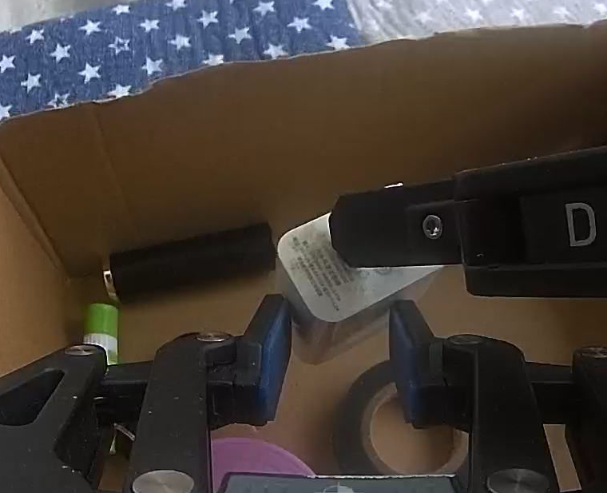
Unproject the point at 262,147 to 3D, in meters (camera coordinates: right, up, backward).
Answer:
(-0.016, 0.037, -0.225)

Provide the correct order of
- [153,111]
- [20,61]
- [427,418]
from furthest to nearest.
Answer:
[20,61] > [153,111] > [427,418]

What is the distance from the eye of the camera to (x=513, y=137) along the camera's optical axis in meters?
0.265

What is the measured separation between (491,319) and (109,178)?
0.178 metres

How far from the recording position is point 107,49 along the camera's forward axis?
1.107 feet

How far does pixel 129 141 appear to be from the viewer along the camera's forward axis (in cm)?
20.4

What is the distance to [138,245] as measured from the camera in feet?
0.846

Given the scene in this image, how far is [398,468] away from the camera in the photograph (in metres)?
0.232

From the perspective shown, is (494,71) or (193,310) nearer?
(494,71)

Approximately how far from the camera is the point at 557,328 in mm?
265

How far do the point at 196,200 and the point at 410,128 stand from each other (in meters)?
0.092

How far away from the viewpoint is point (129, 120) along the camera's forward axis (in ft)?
0.643

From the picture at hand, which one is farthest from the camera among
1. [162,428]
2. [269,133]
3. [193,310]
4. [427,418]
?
[193,310]

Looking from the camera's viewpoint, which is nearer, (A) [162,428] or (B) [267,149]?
(A) [162,428]

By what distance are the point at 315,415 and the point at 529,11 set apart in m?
0.309

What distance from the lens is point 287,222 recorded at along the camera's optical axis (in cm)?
27.5

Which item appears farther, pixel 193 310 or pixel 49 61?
pixel 49 61

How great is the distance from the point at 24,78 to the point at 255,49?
0.145 metres

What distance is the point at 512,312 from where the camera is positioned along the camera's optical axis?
0.269 meters

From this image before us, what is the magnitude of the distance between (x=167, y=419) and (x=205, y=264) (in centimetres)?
18.3

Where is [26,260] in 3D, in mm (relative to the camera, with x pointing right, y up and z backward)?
(-106, -8, -212)

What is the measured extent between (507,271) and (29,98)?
325 millimetres

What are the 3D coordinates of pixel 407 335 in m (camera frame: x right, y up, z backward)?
(0.021, -0.018, -0.120)
